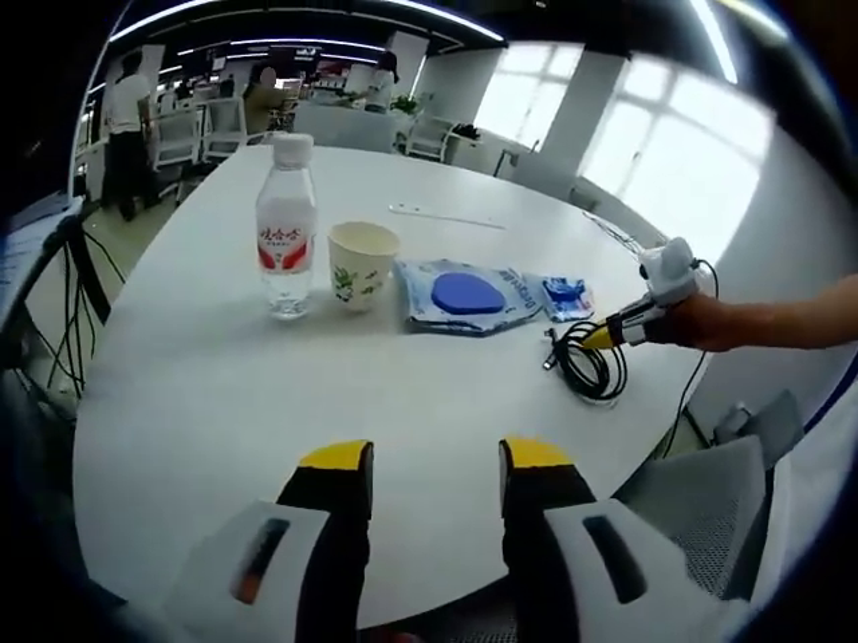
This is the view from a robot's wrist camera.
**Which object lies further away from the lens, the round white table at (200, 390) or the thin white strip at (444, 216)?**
The thin white strip.

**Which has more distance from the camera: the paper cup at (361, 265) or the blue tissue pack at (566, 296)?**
The blue tissue pack.

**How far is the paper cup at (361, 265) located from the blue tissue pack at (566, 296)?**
~352 mm.

